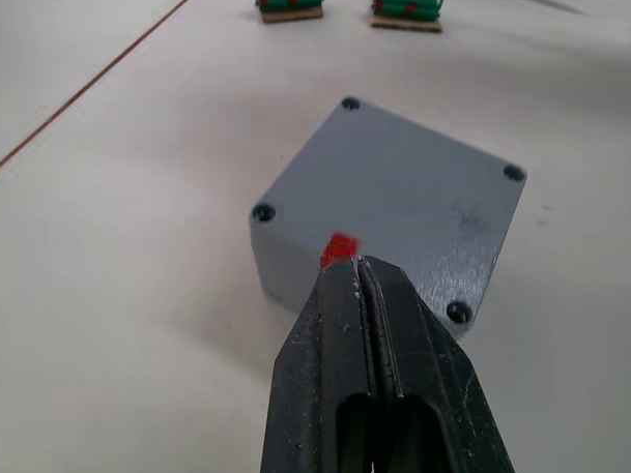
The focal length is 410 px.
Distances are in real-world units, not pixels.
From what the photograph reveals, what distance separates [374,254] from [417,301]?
5.4 centimetres

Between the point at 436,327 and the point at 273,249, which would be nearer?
the point at 436,327

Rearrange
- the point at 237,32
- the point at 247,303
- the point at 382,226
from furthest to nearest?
the point at 237,32, the point at 247,303, the point at 382,226

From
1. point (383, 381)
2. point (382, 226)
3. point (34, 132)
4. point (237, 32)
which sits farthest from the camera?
point (237, 32)

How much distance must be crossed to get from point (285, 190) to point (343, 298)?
71mm

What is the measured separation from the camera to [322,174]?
0.14 m

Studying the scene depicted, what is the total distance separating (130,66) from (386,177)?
7.55 inches

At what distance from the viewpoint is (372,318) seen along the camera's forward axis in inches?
2.79

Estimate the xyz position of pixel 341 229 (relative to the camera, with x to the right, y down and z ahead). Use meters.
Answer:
(0.008, -0.002, 0.130)

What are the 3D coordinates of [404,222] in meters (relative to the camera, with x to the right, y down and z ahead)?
(0.029, -0.005, 0.133)

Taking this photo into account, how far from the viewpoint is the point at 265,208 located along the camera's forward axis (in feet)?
0.44

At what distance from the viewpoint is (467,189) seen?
0.14m

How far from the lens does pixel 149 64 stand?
25.0 cm

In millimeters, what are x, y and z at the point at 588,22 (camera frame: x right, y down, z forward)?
(208, -164, 309)

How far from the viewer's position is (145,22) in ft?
0.89

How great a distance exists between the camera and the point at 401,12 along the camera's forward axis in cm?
28.5

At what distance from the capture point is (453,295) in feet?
0.39

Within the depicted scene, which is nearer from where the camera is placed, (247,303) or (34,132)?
(247,303)

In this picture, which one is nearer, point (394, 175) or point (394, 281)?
point (394, 281)

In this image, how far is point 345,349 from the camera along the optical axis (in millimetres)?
64

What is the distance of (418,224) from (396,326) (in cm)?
7.2

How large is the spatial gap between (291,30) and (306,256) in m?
0.21
